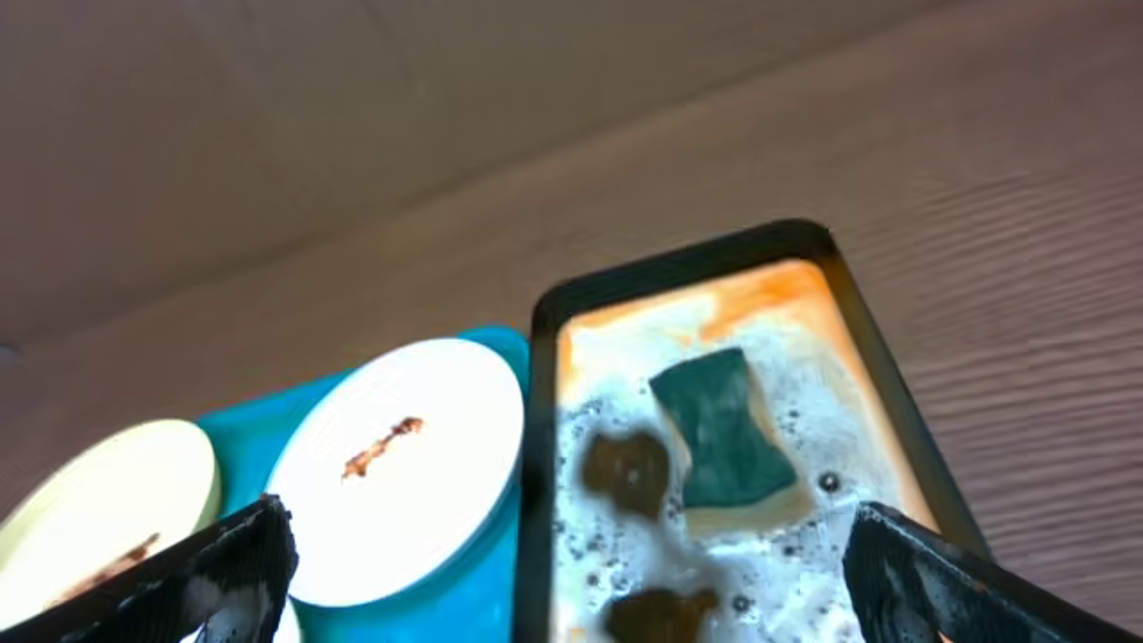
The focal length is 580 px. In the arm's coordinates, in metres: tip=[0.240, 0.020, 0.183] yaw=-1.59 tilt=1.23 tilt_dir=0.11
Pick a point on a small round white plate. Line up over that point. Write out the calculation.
Small round white plate: pixel (383, 524)
Going straight down, the gripper lands: below the picture
Gap right in the picture ≈ -0.193 m
Gap up in the picture ≈ 0.116 m
Picture right, in the arm's axes = (cos(yaw), sin(yaw)) = (cos(-1.59), sin(-1.59)) = (-0.019, -1.000)
Picture up, in the arm's axes = (-sin(yaw), cos(yaw)) = (1.000, -0.019)
Move = gap right · picture right + gap up · picture up = -0.193 · (-0.019, -1.000) + 0.116 · (1.000, -0.019) = (0.120, 0.191) m
New position = tip + move = (0.240, 0.020) + (0.120, 0.191) = (0.360, 0.211) m
Distance to move = √(0.120² + 0.191²) = 0.226 m
Already lined up (within 0.02 m)? 0.226 ≥ 0.02, so no
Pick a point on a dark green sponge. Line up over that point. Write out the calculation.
Dark green sponge: pixel (704, 390)
Going straight down, the gripper lands: below the picture
Gap right in the picture ≈ 0.014 m
Gap up in the picture ≈ 0.143 m
Picture right, in the arm's axes = (cos(yaw), sin(yaw)) = (cos(-1.59), sin(-1.59)) = (-0.019, -1.000)
Picture up, in the arm's axes = (-sin(yaw), cos(yaw)) = (1.000, -0.019)
Move = gap right · picture right + gap up · picture up = 0.014 · (-0.019, -1.000) + 0.143 · (1.000, -0.019) = (0.143, -0.017) m
New position = tip + move = (0.240, 0.020) + (0.143, -0.017) = (0.383, 0.003) m
Distance to move = √(0.143² + (-0.017)²) = 0.144 m
Already lined up (within 0.02 m)? 0.144 ≥ 0.02, so no
